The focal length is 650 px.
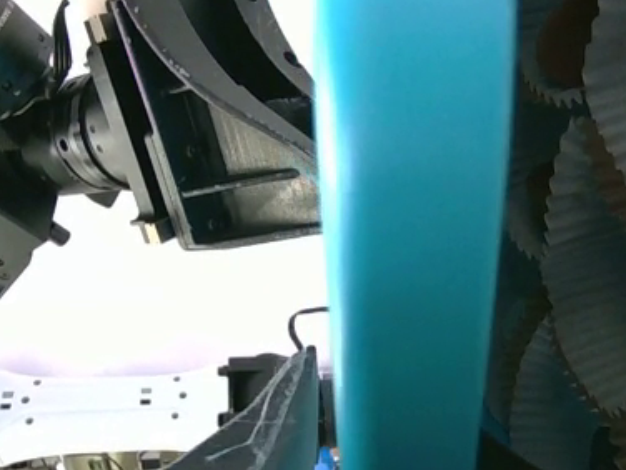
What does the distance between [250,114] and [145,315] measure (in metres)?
0.705

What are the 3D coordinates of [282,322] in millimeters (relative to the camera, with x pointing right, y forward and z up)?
(-42, 905, -122)

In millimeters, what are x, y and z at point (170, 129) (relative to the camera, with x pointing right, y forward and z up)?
(-53, 253, 40)

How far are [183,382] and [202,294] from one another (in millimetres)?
337

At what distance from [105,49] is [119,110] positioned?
0.023 metres

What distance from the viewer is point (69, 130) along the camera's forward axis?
0.301 meters

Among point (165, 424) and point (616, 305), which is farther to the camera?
point (165, 424)

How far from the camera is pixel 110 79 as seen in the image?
0.256m

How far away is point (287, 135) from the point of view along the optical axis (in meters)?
0.238

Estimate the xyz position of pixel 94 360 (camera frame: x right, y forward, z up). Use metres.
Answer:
(-0.303, 0.918, -0.176)

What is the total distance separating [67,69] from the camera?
12.20 inches

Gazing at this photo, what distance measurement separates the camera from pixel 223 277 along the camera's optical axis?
34.38 inches

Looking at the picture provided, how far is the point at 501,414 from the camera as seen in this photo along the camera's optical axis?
22.8 centimetres

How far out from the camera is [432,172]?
0.052 m

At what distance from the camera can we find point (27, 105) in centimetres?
31.1

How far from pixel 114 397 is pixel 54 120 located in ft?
0.968

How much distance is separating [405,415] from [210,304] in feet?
2.789

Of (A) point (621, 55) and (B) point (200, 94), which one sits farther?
(B) point (200, 94)

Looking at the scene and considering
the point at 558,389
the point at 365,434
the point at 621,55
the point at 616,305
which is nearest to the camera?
the point at 365,434

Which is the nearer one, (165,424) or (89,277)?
(165,424)

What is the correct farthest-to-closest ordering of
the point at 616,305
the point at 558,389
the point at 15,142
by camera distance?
the point at 15,142
the point at 558,389
the point at 616,305

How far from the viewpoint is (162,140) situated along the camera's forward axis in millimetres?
251

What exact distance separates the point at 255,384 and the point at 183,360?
0.397 meters
